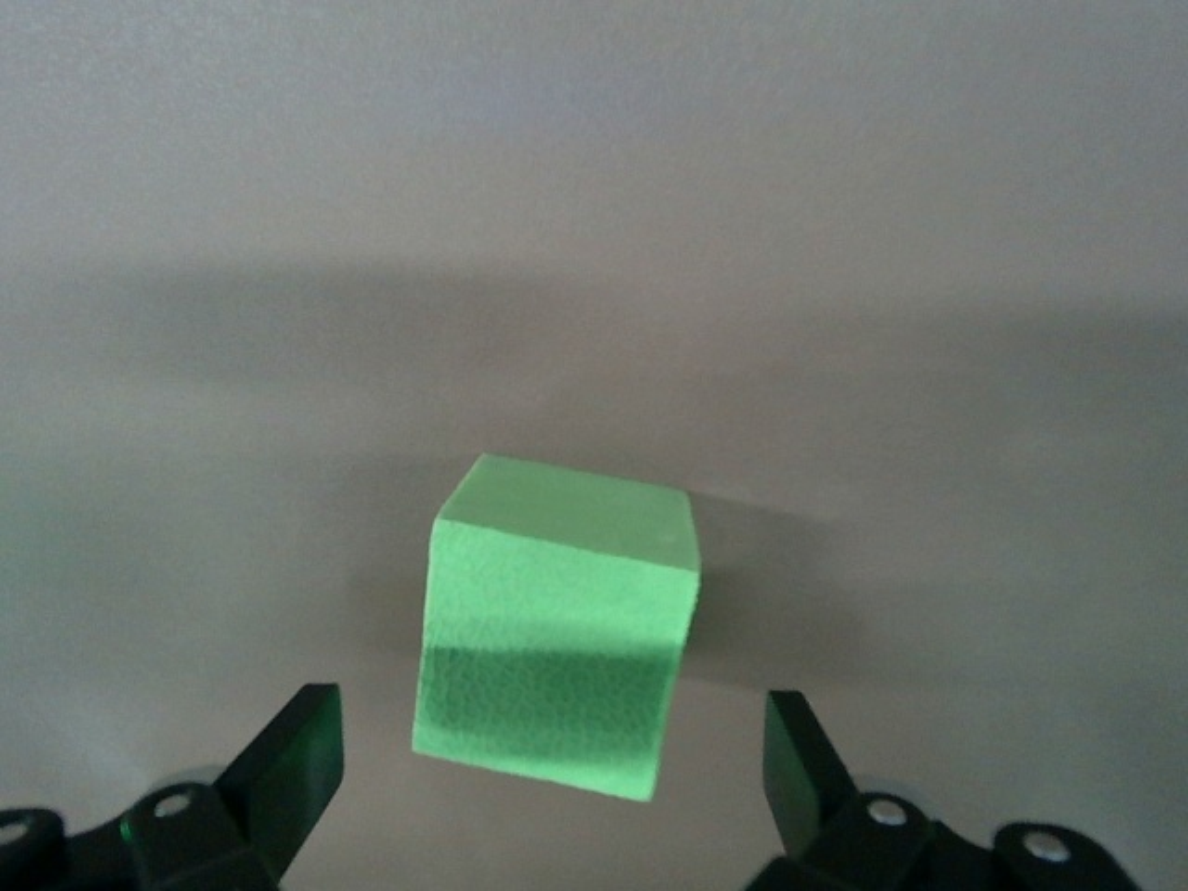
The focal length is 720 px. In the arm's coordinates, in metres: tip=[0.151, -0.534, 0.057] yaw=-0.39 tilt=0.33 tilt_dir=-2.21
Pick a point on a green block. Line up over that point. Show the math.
Green block: at (557, 628)
Where the gripper would land: (554, 725)
Offset right in the picture ≈ 0.001 m
Offset up in the picture ≈ 0.026 m
Picture right, in the arm's axes = (cos(yaw), sin(yaw)) = (cos(-0.39), sin(-0.39)) = (0.925, -0.380)
Picture up, in the arm's axes = (-sin(yaw), cos(yaw)) = (0.380, 0.925)
Move = offset right * picture right + offset up * picture up = 0.001 * (0.925, -0.380) + 0.026 * (0.380, 0.925) = (0.011, 0.024) m
Target = tip + move = (0.151, -0.534) + (0.011, 0.024) = (0.162, -0.510) m
Distance to move = sqrt(0.011^2 + 0.024^2) = 0.026 m
Lined up to begin with (within 0.02 m)? 0.026 >= 0.02, so no
